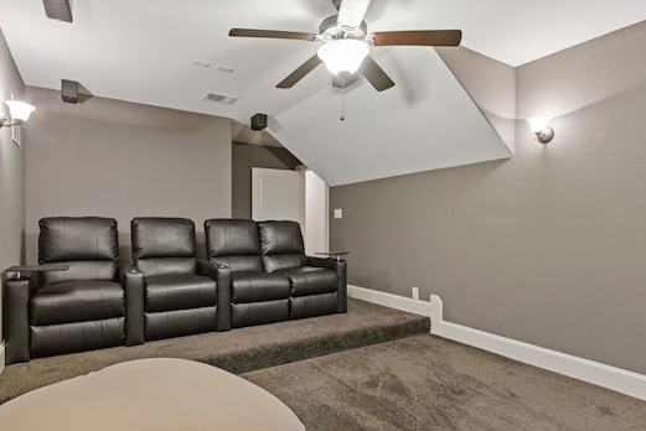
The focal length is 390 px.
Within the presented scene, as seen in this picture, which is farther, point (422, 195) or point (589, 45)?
point (422, 195)

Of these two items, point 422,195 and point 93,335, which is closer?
point 93,335

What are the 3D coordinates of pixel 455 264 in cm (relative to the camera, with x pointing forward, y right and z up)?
(380, 129, -48)

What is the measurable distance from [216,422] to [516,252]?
2790 mm

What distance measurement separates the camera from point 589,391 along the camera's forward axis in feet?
8.51

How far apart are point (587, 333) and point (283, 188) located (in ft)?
14.8

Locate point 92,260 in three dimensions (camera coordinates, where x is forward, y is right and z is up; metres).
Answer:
(3.57, -2.08, -0.41)

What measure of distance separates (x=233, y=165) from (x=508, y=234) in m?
4.05

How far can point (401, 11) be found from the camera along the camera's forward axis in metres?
2.57

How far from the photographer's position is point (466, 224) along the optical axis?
3711mm

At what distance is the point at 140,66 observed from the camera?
3497mm

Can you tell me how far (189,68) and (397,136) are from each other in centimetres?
208

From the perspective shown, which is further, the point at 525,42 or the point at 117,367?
the point at 525,42

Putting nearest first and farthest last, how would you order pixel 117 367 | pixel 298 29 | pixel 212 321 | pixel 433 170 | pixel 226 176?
pixel 117 367
pixel 298 29
pixel 212 321
pixel 433 170
pixel 226 176

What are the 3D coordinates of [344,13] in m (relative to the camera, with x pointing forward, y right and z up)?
(2.22, 0.12, 1.14)

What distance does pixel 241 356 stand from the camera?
293 cm

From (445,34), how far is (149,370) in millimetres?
2218

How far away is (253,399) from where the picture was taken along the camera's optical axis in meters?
1.62

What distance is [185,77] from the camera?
374 cm

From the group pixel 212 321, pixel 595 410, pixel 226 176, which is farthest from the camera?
pixel 226 176

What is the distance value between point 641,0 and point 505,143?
1223mm

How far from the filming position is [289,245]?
4.65m

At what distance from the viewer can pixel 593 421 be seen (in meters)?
2.19
